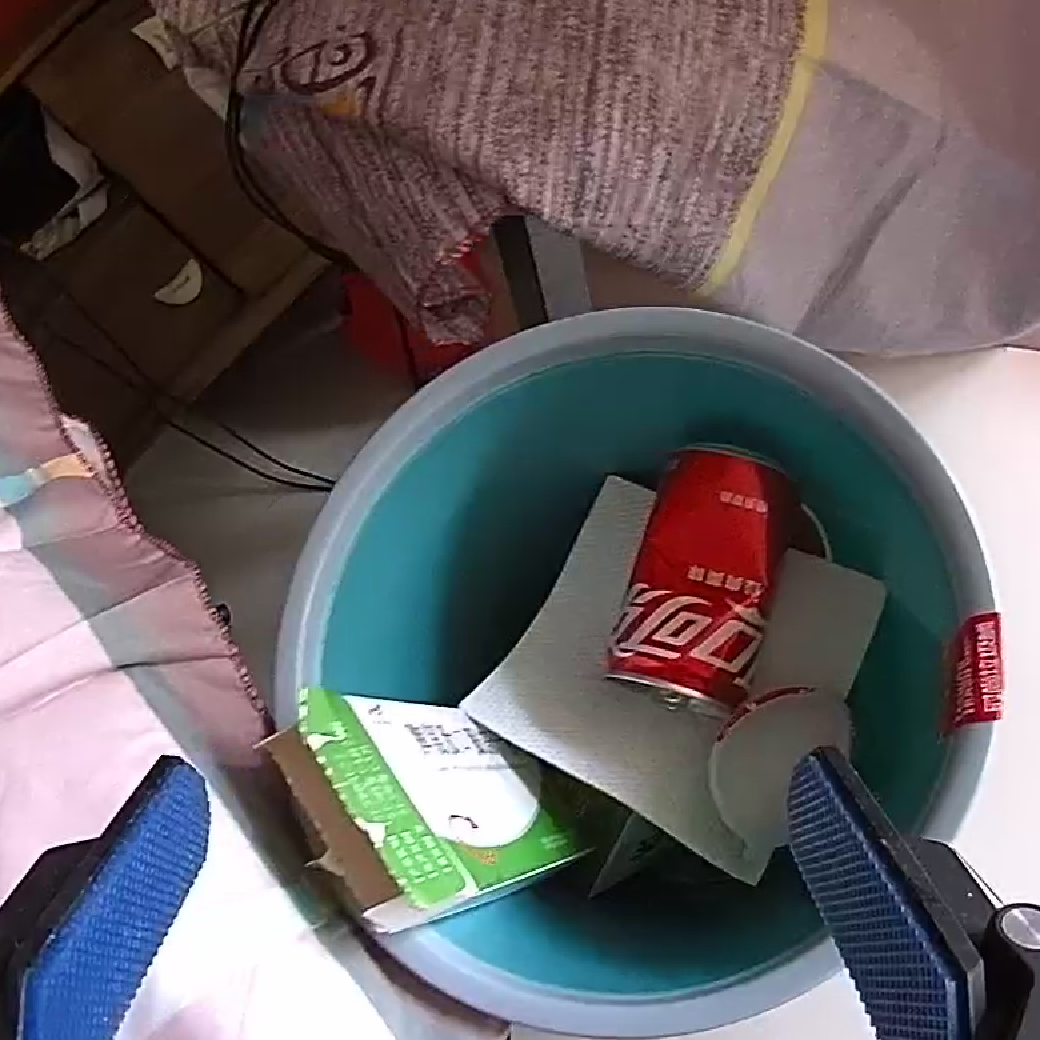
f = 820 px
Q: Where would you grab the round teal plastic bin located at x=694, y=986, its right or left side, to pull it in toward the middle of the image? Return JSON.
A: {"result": "left"}
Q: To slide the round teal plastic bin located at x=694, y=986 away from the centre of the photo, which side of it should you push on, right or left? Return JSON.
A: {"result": "left"}
